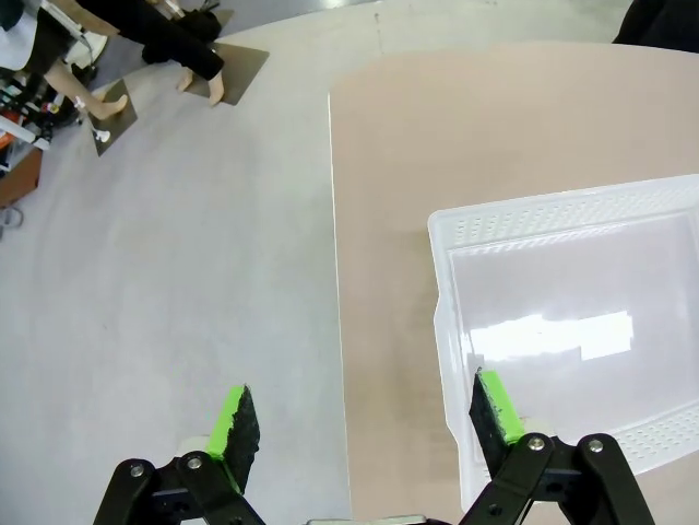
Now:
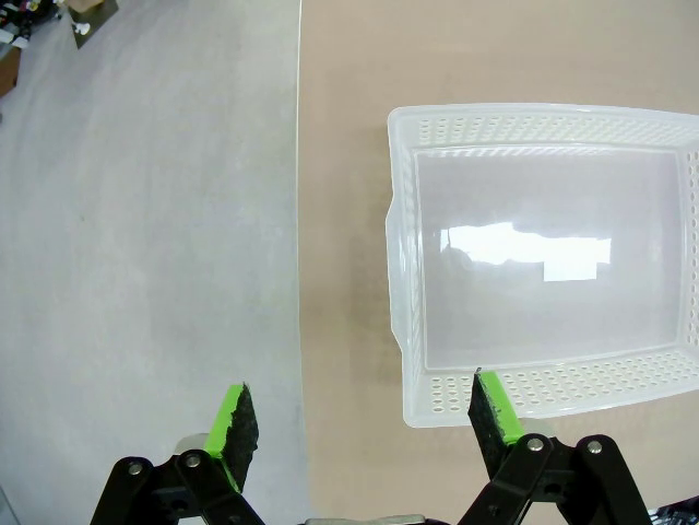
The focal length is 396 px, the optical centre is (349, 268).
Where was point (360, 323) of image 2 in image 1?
[408, 422]
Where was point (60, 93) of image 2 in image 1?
[82, 198]
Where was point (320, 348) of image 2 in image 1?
[368, 449]
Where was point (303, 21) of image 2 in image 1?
[333, 132]
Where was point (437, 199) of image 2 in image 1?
[474, 296]
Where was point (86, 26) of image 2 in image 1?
[107, 134]
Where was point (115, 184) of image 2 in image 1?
[138, 292]
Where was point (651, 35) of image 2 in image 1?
[650, 106]
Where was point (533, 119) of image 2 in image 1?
[558, 208]
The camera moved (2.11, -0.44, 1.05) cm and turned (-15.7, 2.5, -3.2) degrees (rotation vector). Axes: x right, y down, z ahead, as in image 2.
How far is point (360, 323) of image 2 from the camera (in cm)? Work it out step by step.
Match in image 1: (408, 422)
Lens distortion: too large to triangulate
Depth by eye ≈ 32.9 cm
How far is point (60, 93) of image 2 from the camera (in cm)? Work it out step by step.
Match in image 1: (82, 198)
Lens distortion: too large to triangulate
Depth by eye ≈ 130.8 cm
